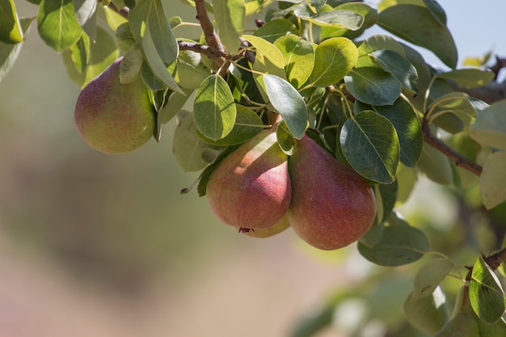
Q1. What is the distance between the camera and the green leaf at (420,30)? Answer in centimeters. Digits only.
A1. 90.4

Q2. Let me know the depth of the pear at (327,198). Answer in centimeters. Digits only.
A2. 75.0

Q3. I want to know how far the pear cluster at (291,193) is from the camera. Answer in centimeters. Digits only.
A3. 76.2

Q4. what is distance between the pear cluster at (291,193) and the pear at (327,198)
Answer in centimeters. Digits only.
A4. 2.9

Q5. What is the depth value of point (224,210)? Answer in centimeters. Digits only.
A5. 74.4

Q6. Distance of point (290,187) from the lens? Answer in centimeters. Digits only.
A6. 75.9

